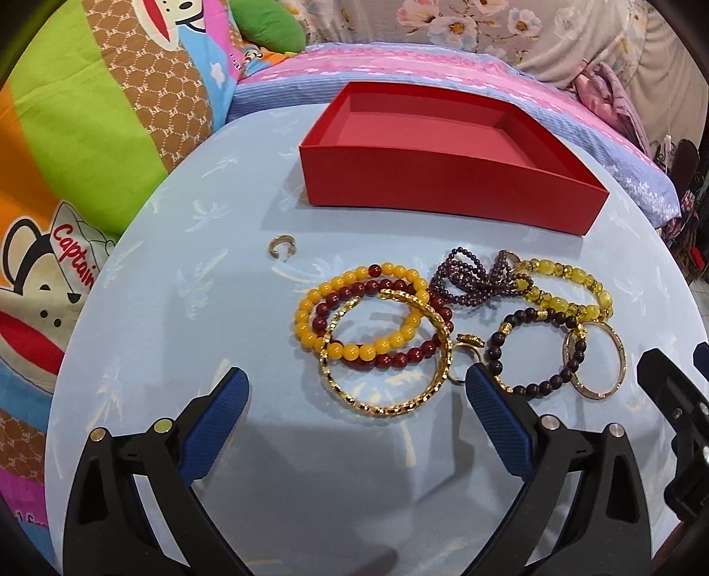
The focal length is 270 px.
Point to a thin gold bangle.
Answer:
[595, 361]

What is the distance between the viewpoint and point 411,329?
0.123 m

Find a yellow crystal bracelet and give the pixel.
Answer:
[571,283]

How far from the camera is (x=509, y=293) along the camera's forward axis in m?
0.145

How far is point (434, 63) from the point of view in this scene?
567mm

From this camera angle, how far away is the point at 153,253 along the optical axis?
0.575ft

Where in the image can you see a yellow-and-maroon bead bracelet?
(354, 349)

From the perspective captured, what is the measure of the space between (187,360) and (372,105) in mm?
371

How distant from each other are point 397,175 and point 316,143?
0.070 meters

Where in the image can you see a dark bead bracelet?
[536, 349]

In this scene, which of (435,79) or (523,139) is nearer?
(523,139)

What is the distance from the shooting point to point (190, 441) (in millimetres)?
60

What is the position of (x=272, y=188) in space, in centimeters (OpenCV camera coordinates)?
(-7.1, -8.5, 21.5)

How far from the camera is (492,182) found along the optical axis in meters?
0.160

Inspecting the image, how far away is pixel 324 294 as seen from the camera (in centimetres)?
14.5

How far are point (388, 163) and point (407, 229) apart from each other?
46 mm

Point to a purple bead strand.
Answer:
(469,283)

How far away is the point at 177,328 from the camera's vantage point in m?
0.137

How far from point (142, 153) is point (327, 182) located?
0.810 ft

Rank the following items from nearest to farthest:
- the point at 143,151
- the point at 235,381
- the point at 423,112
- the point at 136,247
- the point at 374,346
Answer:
the point at 235,381, the point at 374,346, the point at 136,247, the point at 143,151, the point at 423,112

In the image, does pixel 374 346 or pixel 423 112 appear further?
pixel 423 112

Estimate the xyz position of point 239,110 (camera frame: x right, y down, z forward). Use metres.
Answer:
(-0.224, -0.344, 0.411)

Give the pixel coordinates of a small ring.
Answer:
(278, 246)
